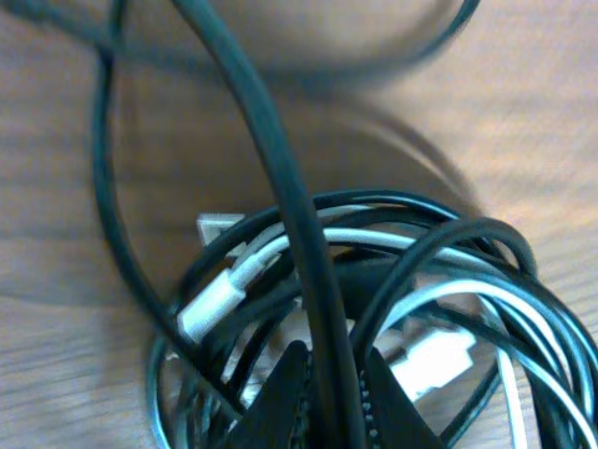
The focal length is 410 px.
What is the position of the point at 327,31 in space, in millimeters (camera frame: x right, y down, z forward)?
(9, -61, 129)

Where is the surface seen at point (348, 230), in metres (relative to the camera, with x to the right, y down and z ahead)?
(0.014, 0.002, 0.115)

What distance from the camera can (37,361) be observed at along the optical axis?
0.117 meters

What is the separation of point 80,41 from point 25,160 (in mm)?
36

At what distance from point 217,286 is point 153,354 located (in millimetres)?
29

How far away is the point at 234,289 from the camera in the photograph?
4.34 inches

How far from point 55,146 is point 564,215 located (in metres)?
0.169

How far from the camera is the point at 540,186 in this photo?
0.141 m

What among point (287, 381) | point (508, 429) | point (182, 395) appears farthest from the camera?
point (508, 429)

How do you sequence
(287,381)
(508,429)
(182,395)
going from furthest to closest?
(508,429)
(182,395)
(287,381)

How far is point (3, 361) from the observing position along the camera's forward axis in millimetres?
115

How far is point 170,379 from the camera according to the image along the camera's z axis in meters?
0.121

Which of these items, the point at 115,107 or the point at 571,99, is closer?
the point at 115,107

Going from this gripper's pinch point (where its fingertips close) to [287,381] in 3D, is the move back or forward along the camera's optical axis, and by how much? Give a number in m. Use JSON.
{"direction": "back", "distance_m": 0.020}

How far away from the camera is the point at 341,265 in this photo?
0.113m

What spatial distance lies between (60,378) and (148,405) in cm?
2.5

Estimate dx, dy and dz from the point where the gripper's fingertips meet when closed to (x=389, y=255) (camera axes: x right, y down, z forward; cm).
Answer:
(1.8, -2.5, 1.9)

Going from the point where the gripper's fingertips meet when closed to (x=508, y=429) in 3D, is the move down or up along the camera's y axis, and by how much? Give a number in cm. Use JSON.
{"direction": "down", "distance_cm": 4.0}

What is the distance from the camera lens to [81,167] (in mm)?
118

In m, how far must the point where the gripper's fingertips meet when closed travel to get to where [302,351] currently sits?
0.012

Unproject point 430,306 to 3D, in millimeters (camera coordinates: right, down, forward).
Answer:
(38, 23, 113)

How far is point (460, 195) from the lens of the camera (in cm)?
13.6

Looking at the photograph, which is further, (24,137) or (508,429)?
(508,429)

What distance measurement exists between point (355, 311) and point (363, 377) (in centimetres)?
2.3

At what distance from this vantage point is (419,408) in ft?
0.434

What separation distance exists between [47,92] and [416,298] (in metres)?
0.114
